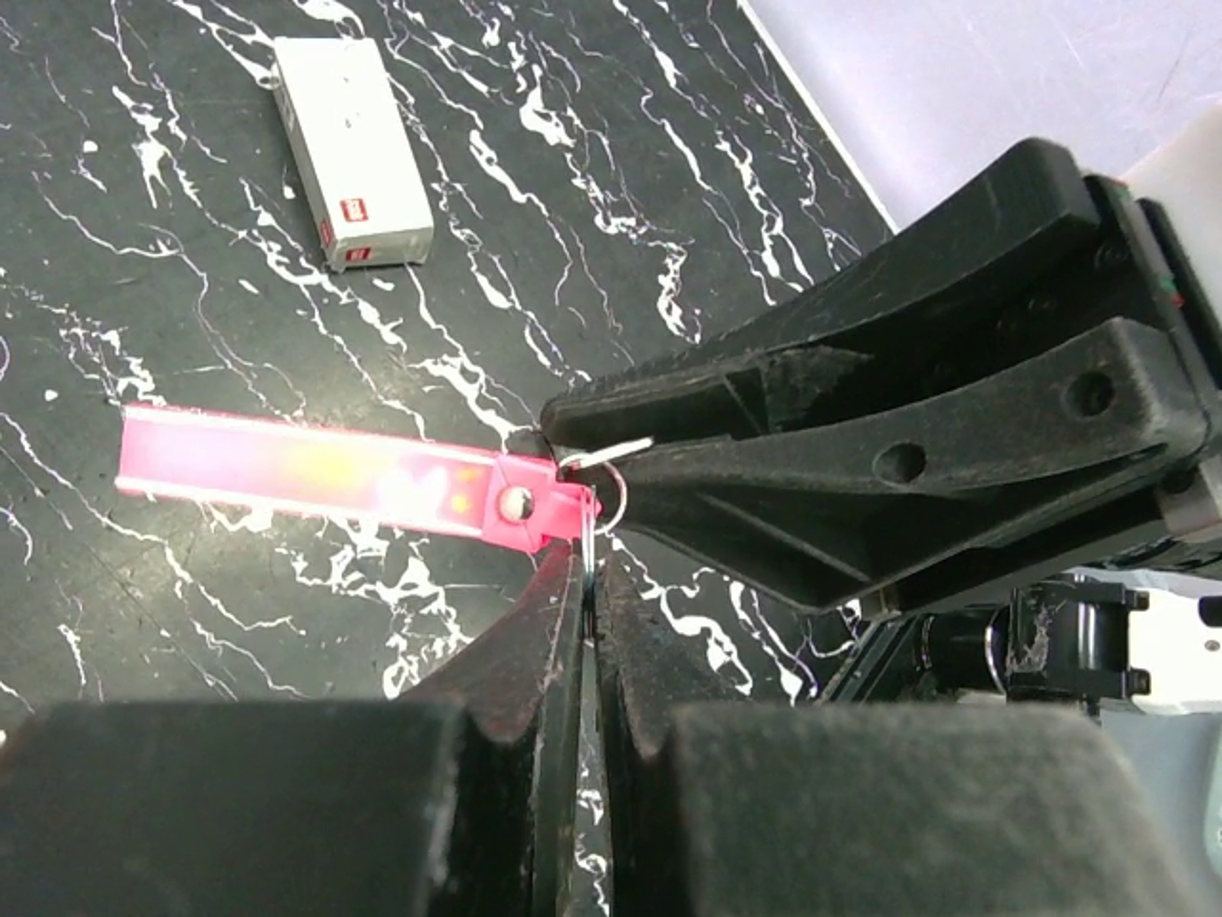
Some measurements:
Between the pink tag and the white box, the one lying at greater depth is the white box.
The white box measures 0.059m across.
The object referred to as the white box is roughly 0.118m long.
